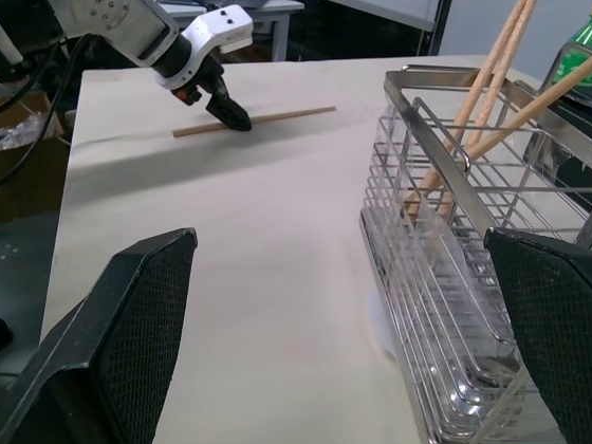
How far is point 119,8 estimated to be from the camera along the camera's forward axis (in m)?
0.355

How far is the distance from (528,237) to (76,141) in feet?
1.670

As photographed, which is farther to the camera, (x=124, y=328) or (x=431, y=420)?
(x=431, y=420)

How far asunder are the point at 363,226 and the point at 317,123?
0.247 metres

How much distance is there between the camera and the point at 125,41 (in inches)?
15.13

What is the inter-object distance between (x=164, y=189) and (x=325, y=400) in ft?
0.859

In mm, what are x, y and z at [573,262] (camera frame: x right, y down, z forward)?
(49, 7, 75)

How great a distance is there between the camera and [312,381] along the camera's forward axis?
0.845 ft

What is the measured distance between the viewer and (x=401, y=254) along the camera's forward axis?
273 millimetres

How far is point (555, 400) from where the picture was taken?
77 millimetres

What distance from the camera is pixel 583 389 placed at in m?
0.070

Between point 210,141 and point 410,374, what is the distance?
35.8 centimetres

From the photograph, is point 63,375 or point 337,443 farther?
point 337,443

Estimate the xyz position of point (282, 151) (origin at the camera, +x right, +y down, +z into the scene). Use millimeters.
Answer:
(-16, -83, 496)

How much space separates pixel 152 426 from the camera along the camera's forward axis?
0.237ft

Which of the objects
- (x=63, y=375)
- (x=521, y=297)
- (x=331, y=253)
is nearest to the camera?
(x=63, y=375)

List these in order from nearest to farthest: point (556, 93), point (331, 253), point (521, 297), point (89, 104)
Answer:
point (521, 297) < point (556, 93) < point (331, 253) < point (89, 104)

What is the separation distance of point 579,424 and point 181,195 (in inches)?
14.90

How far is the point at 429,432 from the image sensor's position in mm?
219

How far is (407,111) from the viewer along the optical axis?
260mm

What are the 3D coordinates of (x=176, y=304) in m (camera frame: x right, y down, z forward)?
(-0.025, 0.017, 0.085)

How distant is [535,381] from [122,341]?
77 mm

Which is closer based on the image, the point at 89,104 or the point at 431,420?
the point at 431,420
